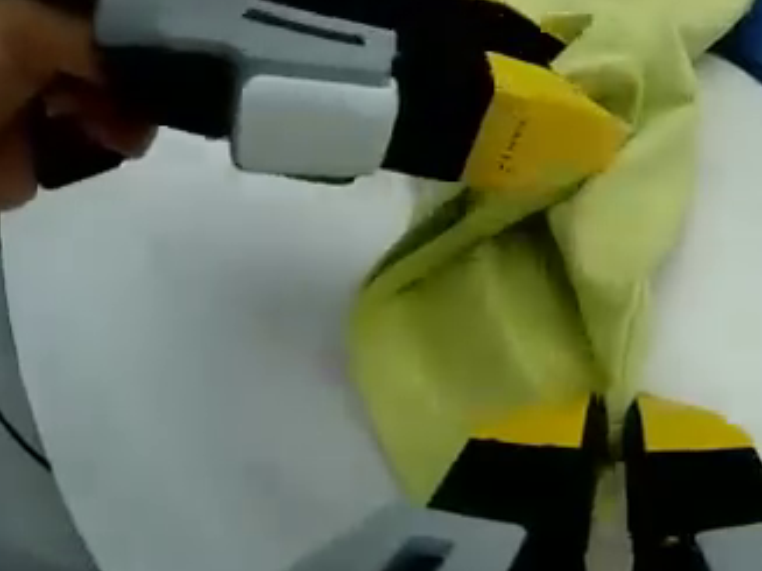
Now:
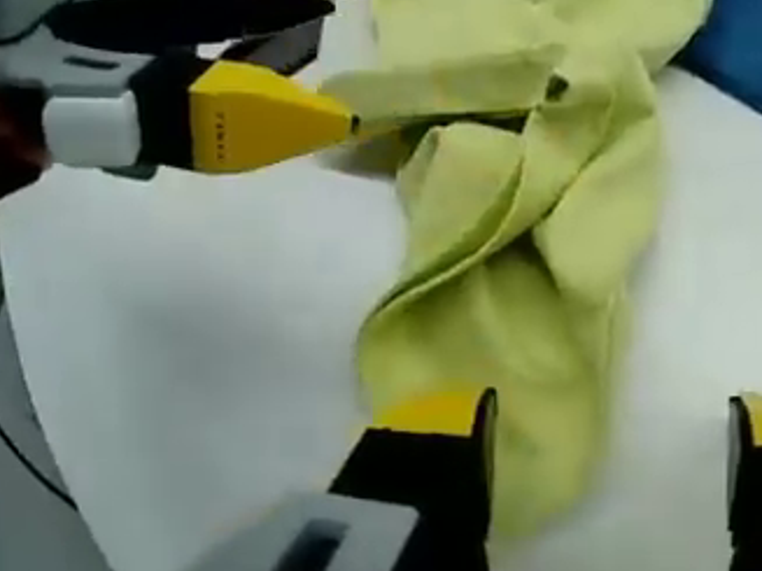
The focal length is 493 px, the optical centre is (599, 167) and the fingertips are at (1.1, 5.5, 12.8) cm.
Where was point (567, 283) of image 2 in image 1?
[584, 275]
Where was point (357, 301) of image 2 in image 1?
[353, 276]
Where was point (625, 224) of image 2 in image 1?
[653, 217]
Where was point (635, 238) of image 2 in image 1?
[662, 233]
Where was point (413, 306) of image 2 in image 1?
[409, 287]
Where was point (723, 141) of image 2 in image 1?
out of view
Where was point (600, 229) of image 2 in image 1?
[624, 220]
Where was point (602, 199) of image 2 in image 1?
[629, 187]
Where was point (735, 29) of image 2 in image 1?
out of view
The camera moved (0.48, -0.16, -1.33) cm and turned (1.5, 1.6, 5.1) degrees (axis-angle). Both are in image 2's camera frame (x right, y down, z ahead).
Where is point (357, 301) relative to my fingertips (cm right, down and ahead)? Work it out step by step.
In image 1: (353, 276)
Lens distortion: too large to triangulate
Estimated depth ≈ 15.9 cm
Right of the camera ≈ -8.8 cm
Down from the camera ≈ 4.9 cm
Offset = (right, down, depth) - fingertips = (-8.8, 4.9, 15.9) - (1.1, 5.5, 12.8) = (-9.9, -0.6, 3.1) cm
Would the fingertips close on that exact spot? no
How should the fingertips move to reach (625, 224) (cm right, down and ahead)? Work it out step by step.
In image 1: (653, 217)
Lens distortion: small
Without the rotation = (653, 217) rotated by (-1.5, -1.6, -5.1) degrees = (644, 226)
Parallax in x = 644 - 625 = 19 px
Pixels from centre = 644 - 599 = 45 px
Depth = (focal length · move right - pixels from centre · move ahead) / parallax = (493 · 0.48 - 45 · (-1.33)) / 19 = (236.64 - (-59.85)) / 19 = 296.49 / 19 = 15.6 cm
Right of the camera = (x - centre x) · depth / focal length = (625 - 599) · 15.6 / 493 = 0.8 cm
Down from the camera = (y - centre y) · depth / focal length = (224 - 167) · 15.6 / 493 = 1.8 cm
Offset = (right, down, depth) - fingertips = (0.8, 1.8, 15.6) - (1.1, 5.5, 12.8) = (-0.3, -3.7, 2.8) cm
Would the fingertips close on that exact spot? no
